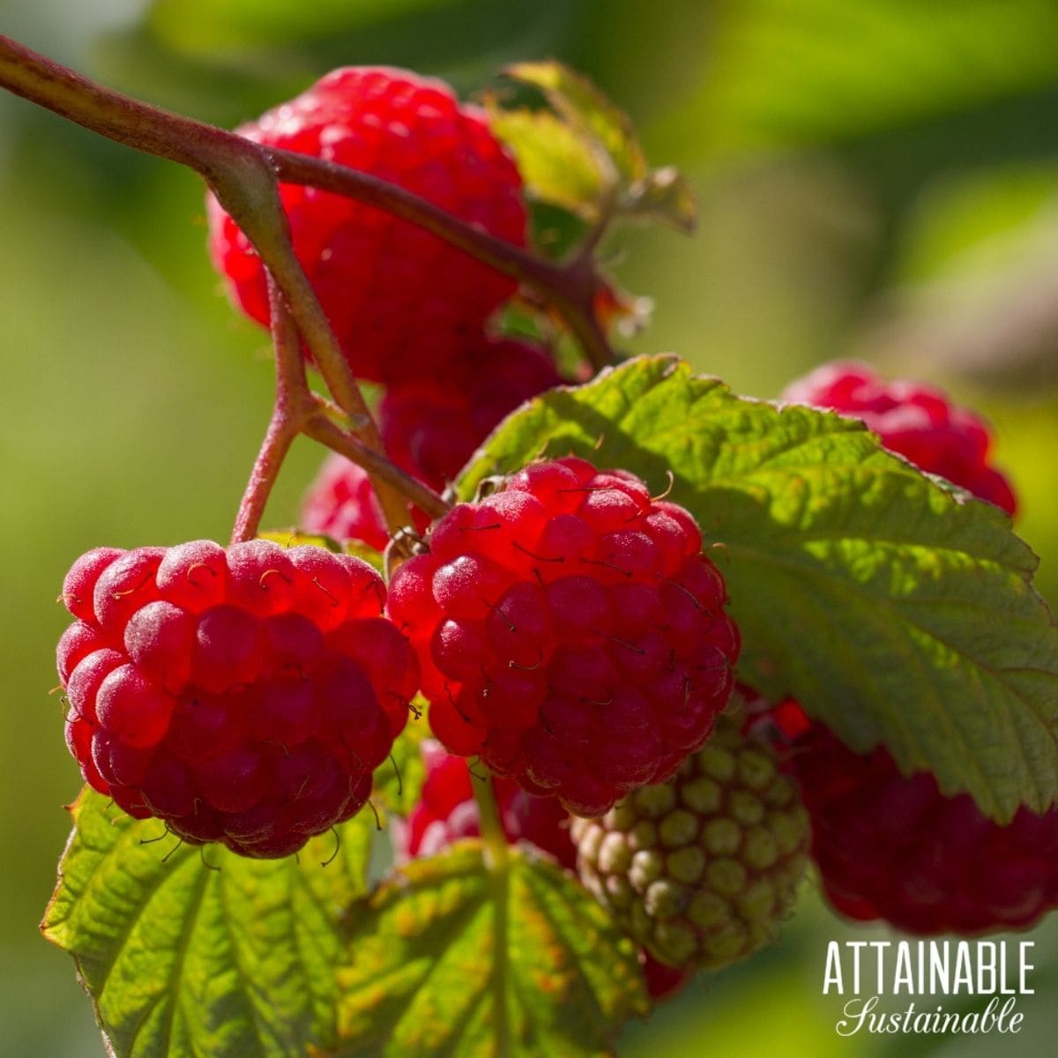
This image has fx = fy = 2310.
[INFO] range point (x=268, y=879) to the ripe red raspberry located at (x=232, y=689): 2.9 cm
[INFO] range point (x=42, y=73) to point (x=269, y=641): 3.1 cm
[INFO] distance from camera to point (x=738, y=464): 13.8 cm
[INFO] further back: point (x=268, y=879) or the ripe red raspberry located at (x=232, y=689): point (x=268, y=879)
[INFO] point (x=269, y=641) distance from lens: 11.9 cm
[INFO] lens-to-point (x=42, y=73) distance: 11.8 cm
